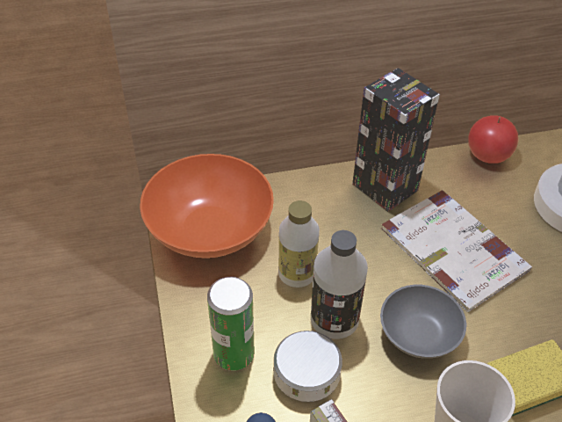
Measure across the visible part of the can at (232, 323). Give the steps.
Physical size ≈ 5.1 cm
Endpoints: (210, 325), (253, 322)
Size in the image = sqrt((253 - 210)^2 + (325 - 322)^2) = 43 px
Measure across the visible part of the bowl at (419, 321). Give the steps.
Physical size ≈ 10.8 cm
Endpoints: (381, 321), (465, 321)
Size in the image = 465 - 381 = 84 px
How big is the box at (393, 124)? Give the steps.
Physical size ≈ 20.6 cm
Endpoints: (377, 203), (405, 73)
Size in the image = sqrt((405 - 377)^2 + (203 - 73)^2) = 133 px
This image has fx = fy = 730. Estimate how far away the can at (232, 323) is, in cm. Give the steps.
Depth = focal length * physical size / size in the image = 730 * 5.1 / 43 = 86.6 cm
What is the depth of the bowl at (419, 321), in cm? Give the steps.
Depth = focal length * physical size / size in the image = 730 * 10.8 / 84 = 93.9 cm
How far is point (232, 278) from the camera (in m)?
0.85
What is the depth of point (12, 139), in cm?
227.3
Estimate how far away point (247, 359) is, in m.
0.91
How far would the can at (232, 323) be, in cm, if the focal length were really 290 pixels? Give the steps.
Depth = focal length * physical size / size in the image = 290 * 5.1 / 43 = 34.4 cm
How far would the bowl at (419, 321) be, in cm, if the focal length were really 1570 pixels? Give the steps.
Depth = focal length * physical size / size in the image = 1570 * 10.8 / 84 = 201.9 cm
